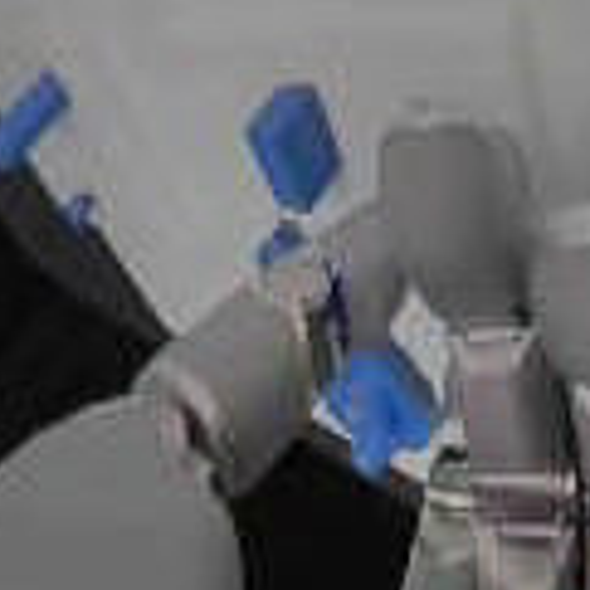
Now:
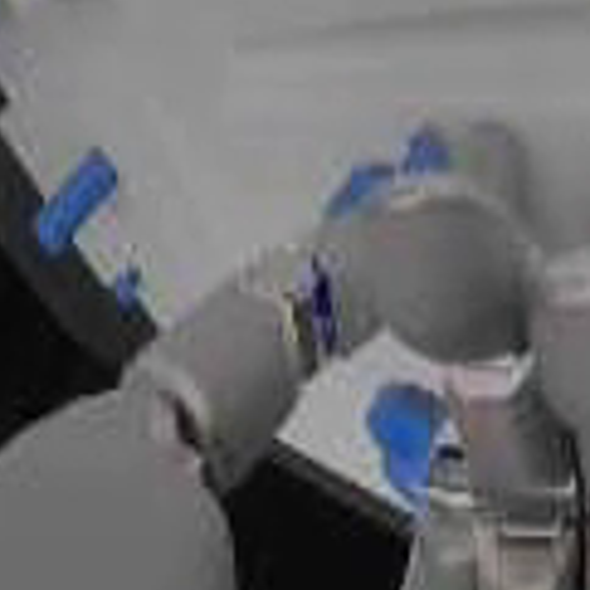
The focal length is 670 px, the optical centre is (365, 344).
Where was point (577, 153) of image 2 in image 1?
[476, 71]
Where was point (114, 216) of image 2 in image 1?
[66, 136]
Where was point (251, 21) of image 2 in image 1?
out of view
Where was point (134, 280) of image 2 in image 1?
[88, 203]
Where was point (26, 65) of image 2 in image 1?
out of view
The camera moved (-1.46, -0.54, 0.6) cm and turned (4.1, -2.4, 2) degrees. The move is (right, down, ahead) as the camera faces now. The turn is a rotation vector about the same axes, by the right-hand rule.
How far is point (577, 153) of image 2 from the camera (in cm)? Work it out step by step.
Same point in image 1: (476, 71)
Lens distortion: too large to triangulate
Estimated depth ≈ 12.1 cm
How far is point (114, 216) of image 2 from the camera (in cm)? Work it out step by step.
Same point in image 1: (66, 136)
Lens distortion: too large to triangulate
Estimated depth ≈ 29.3 cm
